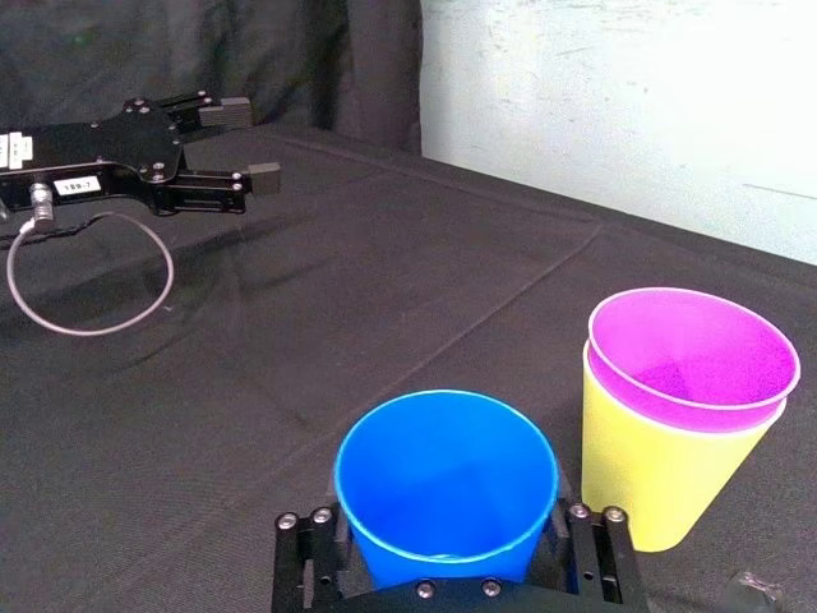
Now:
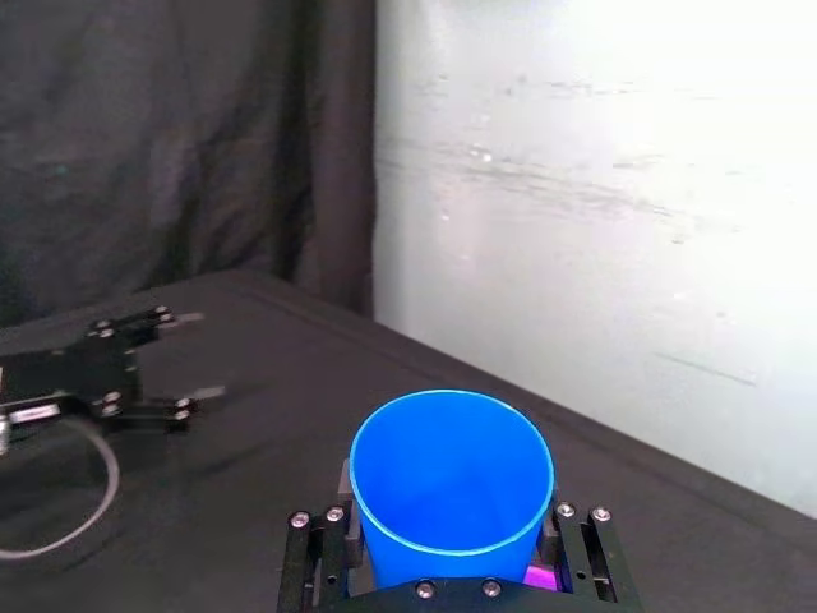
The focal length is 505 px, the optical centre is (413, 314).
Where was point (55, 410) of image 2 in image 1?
[97, 185]
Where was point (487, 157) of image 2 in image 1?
out of view
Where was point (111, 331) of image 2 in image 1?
[150, 108]
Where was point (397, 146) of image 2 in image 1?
out of view
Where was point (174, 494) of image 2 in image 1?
[234, 303]
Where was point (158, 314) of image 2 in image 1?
[200, 97]
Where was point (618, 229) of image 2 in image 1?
[709, 34]
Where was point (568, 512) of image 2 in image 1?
on the gripper
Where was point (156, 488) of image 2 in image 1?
[215, 299]
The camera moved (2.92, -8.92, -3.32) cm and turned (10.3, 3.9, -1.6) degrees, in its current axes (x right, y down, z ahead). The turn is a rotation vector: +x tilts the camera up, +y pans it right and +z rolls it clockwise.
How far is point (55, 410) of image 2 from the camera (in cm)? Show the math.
Same point in image 1: (97, 185)
Lens distortion: small
Corrected for the turn = (97, 185) rotated by (-10.3, -3.9, 1.6) degrees = (61, 266)
Disparity in y = 266 - 410 = -144 px
Pixels from centre = 266 - 314 = -48 px
Depth = (focal length * move down - pixels from centre * move ahead) / disparity = (505 * (-8.92) - (-48) * (-3.32)) / (-144) = (-4504.6 - 159.36) / (-144) = -4663.96 / (-144) = 32.4 cm
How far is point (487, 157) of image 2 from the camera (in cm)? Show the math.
Same point in image 1: out of view, so can't triangulate
Estimated depth: about 79.0 cm
